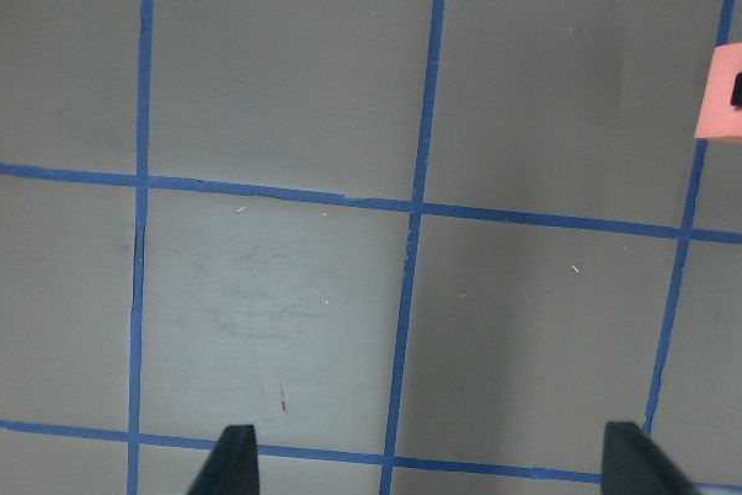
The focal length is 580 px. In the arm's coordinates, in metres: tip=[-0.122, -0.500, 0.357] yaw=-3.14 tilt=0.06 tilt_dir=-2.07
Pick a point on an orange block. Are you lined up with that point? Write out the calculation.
Orange block: at (724, 122)
Where the gripper would land: (398, 276)
Gap right in the picture ≈ 0.220 m
Gap up in the picture ≈ 0.116 m
Picture right, in the arm's axes = (cos(yaw), sin(yaw)) = (cos(-3.14), sin(-3.14)) = (-1.000, -0.002)
Picture up, in the arm's axes = (-sin(yaw), cos(yaw)) = (0.002, -1.000)
Move = gap right · picture right + gap up · picture up = 0.220 · (-1.000, -0.002) + 0.116 · (0.002, -1.000) = (-0.220, -0.116) m
Goal = tip + move = (-0.122, -0.500) + (-0.220, -0.116) = (-0.342, -0.616) m
Length of the move = √((-0.220)² + (-0.116)²) = 0.249 m
Lined up (within 0.02 m)? 0.249 ≥ 0.02, so no
